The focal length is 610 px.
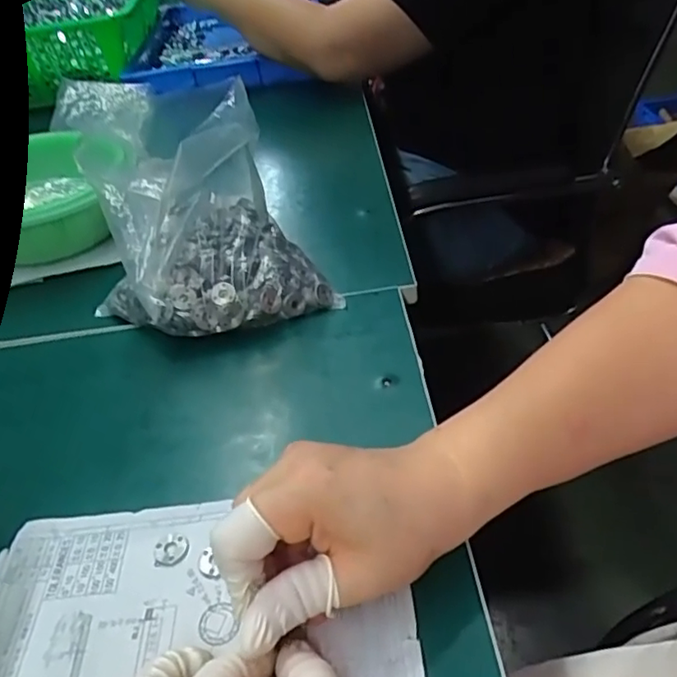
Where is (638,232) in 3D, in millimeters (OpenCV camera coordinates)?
(797, -280, 1614)

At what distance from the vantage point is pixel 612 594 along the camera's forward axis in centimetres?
97.7

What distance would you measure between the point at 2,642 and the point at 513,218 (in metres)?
0.786

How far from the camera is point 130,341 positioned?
443mm

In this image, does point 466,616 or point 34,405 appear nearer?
point 466,616

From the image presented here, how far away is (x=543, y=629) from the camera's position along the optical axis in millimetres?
991

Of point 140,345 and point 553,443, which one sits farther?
point 140,345

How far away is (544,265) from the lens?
97.9cm

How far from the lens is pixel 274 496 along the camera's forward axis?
23.5 cm

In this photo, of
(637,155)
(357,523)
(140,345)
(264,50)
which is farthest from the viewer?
(637,155)

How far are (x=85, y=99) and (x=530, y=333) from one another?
0.750 metres

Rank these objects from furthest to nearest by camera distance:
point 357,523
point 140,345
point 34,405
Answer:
point 140,345, point 34,405, point 357,523

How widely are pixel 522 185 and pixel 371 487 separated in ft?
2.210

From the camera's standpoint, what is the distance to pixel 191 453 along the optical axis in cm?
35.7

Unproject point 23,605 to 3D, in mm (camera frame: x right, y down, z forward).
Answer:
(-151, 128, 292)

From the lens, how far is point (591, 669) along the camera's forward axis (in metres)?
0.454

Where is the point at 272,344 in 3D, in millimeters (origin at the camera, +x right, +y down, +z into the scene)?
(-46, 4, 422)

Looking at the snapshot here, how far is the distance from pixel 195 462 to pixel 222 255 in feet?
0.535

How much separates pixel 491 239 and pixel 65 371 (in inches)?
26.05

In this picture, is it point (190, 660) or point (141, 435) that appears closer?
point (190, 660)

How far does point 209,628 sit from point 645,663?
339mm

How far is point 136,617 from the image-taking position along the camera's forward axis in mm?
284

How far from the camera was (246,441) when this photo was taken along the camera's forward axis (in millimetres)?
362
